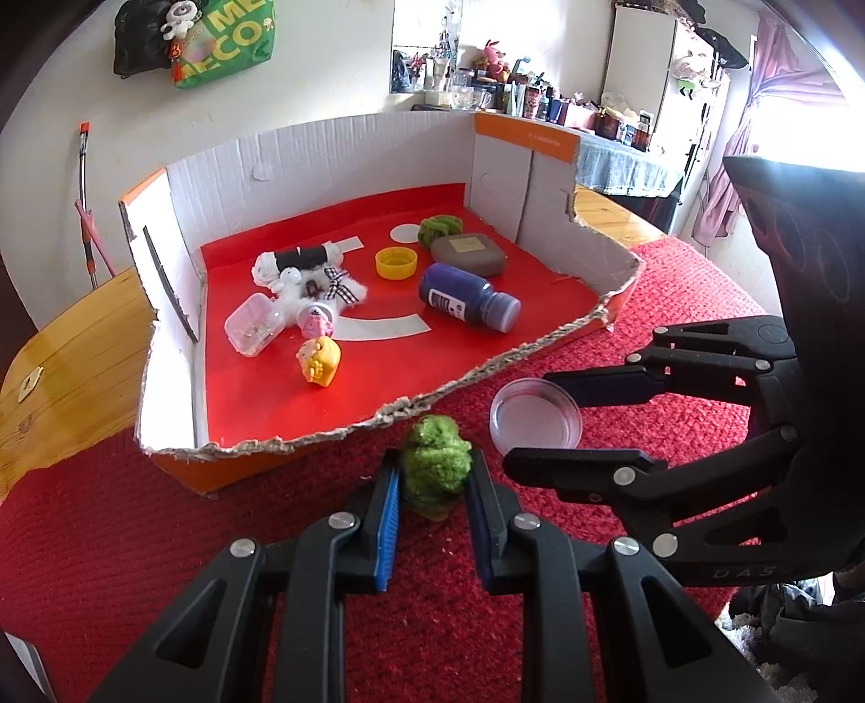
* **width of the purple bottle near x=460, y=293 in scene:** 28 millimetres.
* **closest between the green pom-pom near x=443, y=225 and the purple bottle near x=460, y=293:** The purple bottle.
